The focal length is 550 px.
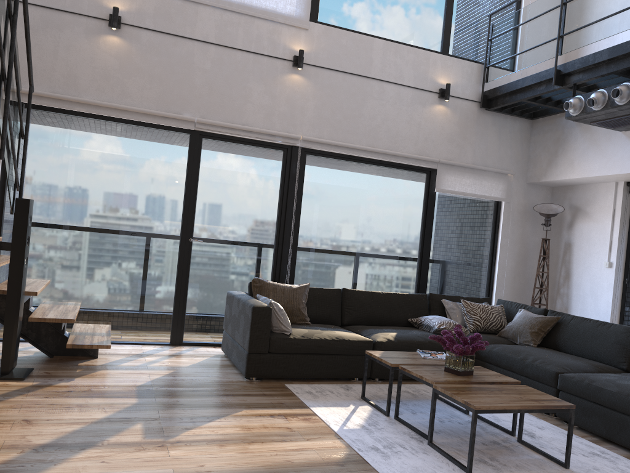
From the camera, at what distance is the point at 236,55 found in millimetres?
5225

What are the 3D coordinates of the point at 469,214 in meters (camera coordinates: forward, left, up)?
(6.33, -1.79, 0.35)

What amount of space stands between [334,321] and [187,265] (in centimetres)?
149

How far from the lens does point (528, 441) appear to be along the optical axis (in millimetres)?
3362

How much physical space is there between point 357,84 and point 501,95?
1.62m

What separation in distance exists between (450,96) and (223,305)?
336 centimetres

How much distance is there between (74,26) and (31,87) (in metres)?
1.23

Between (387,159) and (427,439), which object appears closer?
(427,439)

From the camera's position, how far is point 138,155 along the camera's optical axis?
16.4 feet

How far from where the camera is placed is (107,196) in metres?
4.93

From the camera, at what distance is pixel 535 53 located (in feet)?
17.9

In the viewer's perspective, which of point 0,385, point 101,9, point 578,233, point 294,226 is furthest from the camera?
point 578,233

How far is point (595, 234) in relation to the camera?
5.98m

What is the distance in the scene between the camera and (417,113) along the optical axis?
19.5ft

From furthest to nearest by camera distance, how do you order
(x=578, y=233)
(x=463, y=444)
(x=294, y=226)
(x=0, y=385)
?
(x=578, y=233) > (x=294, y=226) > (x=0, y=385) > (x=463, y=444)

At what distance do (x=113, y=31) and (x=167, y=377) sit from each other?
120 inches

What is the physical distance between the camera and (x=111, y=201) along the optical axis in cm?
494

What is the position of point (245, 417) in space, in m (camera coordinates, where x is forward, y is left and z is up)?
(3.32, 0.42, -1.05)

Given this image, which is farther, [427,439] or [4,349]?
[4,349]

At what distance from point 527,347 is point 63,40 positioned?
4.79m

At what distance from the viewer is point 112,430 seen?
2900mm

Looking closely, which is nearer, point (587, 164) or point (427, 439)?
point (427, 439)

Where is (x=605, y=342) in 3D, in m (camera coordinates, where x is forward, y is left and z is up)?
(4.38, -2.33, -0.78)
